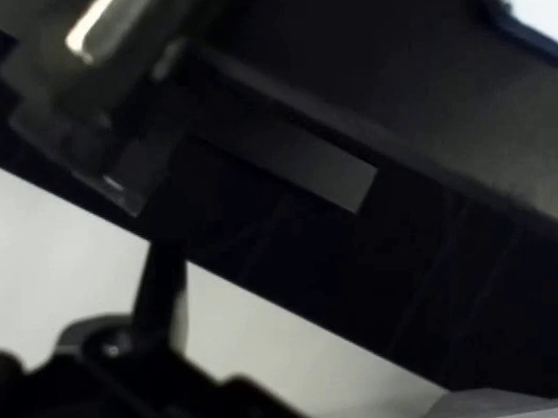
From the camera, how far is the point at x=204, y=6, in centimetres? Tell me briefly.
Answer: Seen from the camera, the point at x=204, y=6 lies at a depth of 10.3 centimetres.
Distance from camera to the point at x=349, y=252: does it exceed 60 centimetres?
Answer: yes
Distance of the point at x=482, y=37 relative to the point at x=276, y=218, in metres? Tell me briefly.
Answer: The straight-line distance between the point at x=276, y=218 and the point at x=482, y=37 is 0.835 metres.
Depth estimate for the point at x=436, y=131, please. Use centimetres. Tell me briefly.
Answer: From where the picture was taken, the point at x=436, y=131 is about 15.1 centimetres away.
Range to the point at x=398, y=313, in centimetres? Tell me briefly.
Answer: The estimated depth of the point at x=398, y=313 from the camera is 99.7 centimetres.
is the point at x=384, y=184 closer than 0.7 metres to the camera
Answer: no
